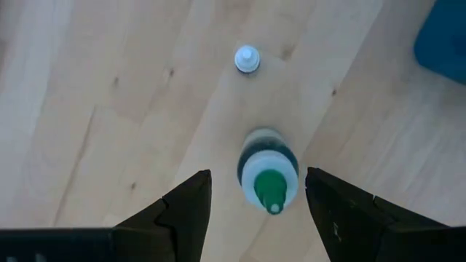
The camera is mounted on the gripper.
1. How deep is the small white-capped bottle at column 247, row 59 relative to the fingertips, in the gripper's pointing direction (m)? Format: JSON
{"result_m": 0.083}
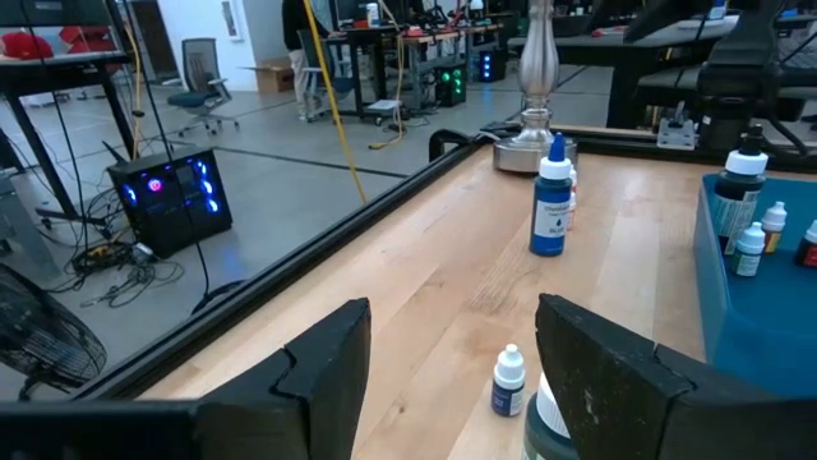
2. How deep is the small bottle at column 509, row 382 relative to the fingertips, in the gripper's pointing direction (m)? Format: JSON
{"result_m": 0.096}
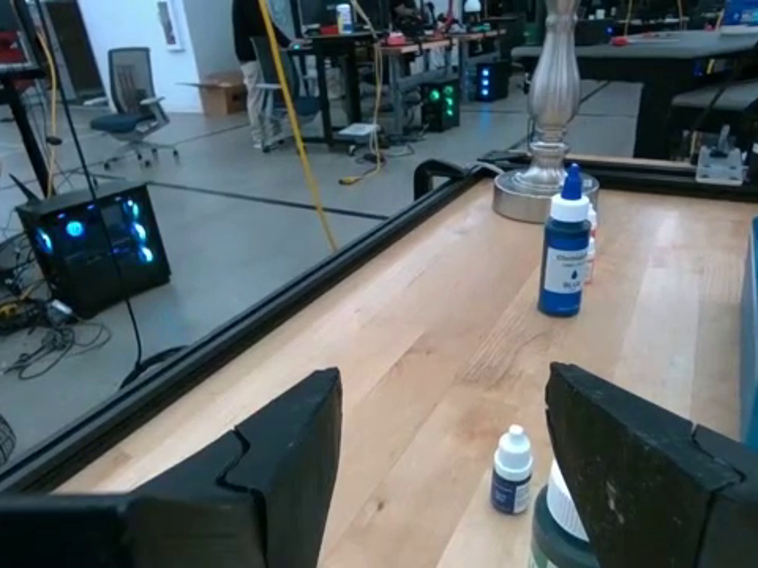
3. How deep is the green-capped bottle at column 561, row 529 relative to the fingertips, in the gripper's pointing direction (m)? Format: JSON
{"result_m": 0.027}
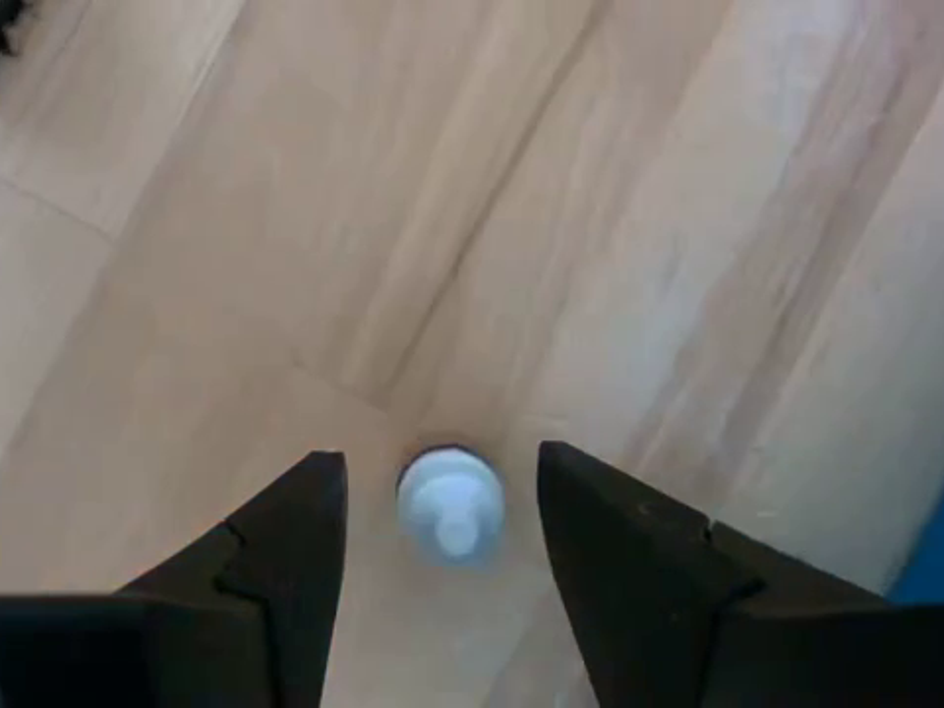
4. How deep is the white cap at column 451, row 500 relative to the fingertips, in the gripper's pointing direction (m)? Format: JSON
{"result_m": 0.006}
